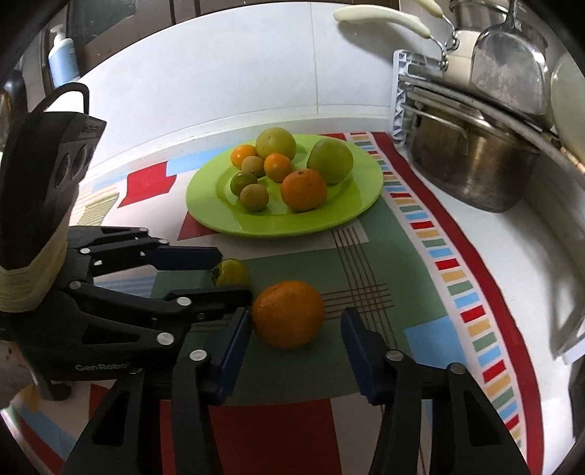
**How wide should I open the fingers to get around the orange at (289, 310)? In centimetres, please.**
about 3.9 cm

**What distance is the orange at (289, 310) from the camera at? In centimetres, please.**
about 11.1 cm

